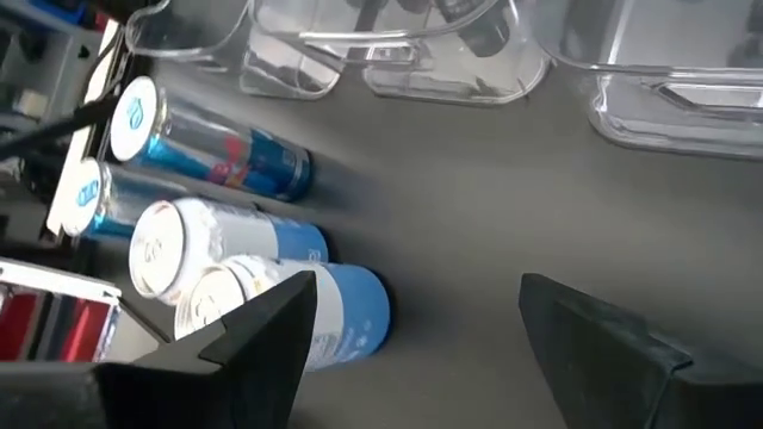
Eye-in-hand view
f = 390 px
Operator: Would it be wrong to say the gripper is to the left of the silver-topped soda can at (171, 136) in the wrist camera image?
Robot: Yes
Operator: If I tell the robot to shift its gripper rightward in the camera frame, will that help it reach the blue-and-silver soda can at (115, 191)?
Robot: No
